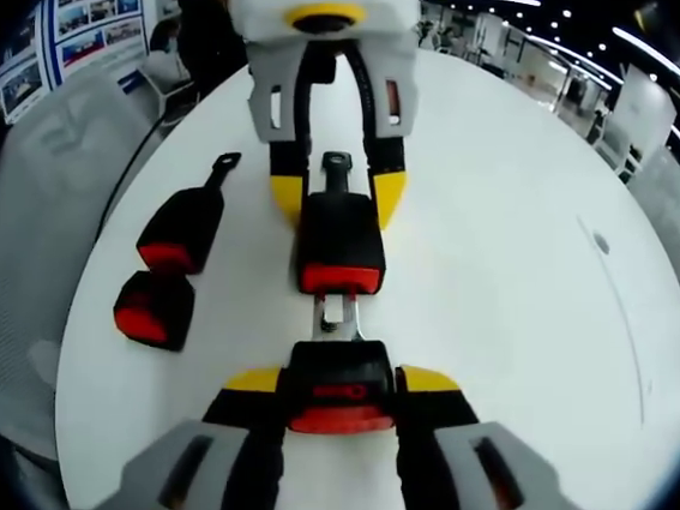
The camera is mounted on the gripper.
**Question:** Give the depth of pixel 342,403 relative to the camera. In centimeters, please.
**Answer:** 9.5 centimeters

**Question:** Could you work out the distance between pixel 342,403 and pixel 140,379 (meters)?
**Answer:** 0.130 meters

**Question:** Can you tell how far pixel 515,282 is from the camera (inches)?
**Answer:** 6.5 inches

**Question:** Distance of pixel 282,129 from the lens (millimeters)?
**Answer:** 127 millimeters

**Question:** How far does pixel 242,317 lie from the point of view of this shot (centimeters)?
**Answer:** 14.4 centimeters

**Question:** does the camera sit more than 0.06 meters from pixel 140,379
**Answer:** yes

